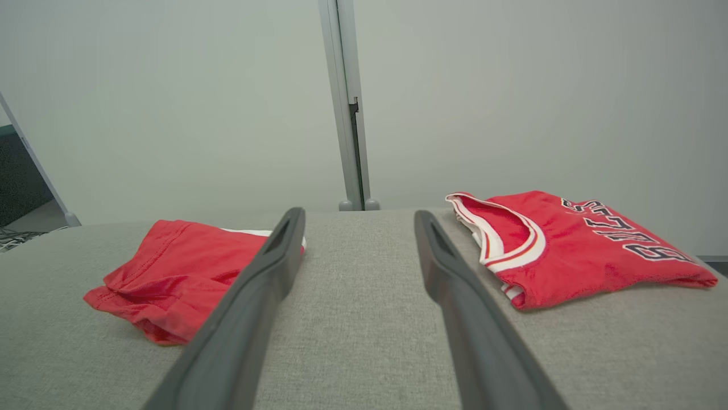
1. i need the depth for the surface at (580, 34)
about 522 millimetres
2. I want to know how far the surface at (130, 169) is from the camera.
about 790 millimetres
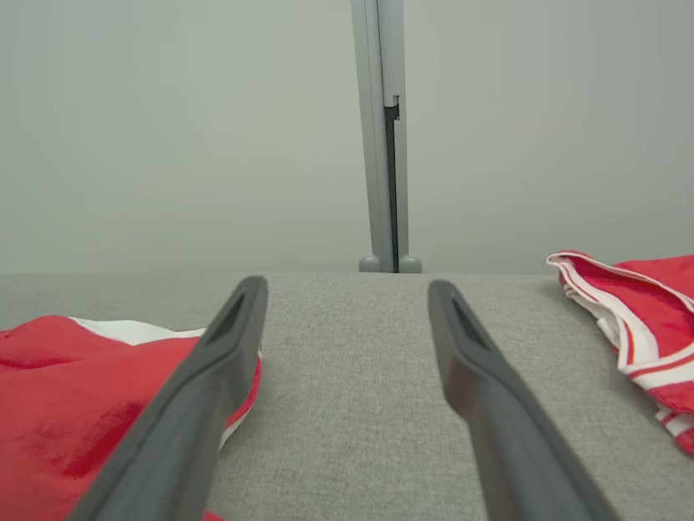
3. i need the depth for the surface at (326, 188)
about 681 millimetres
4. I want to know how far the surface at (524, 215) is from the camera.
about 633 millimetres
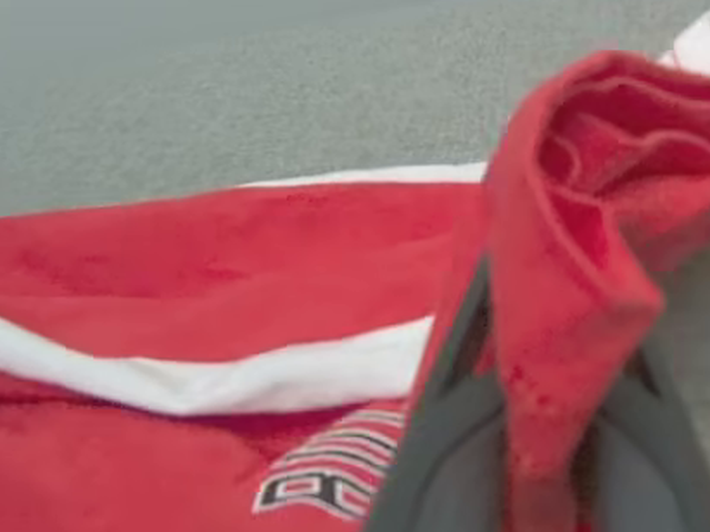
5. i need the depth for the surface at (683, 204)
about 116 millimetres
6. I want to know how far the surface at (166, 399) is from the camera.
about 172 millimetres
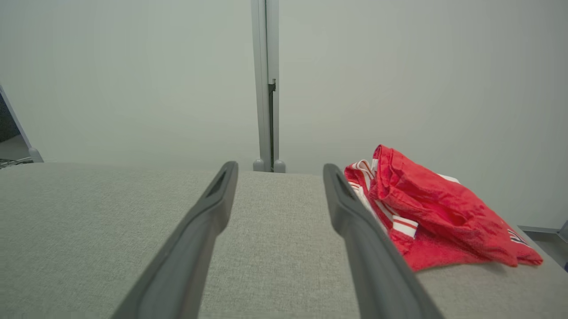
7. i need the depth for the surface at (83, 169)
about 454 millimetres
8. I want to know how far the surface at (182, 185) is from the camera.
about 383 millimetres
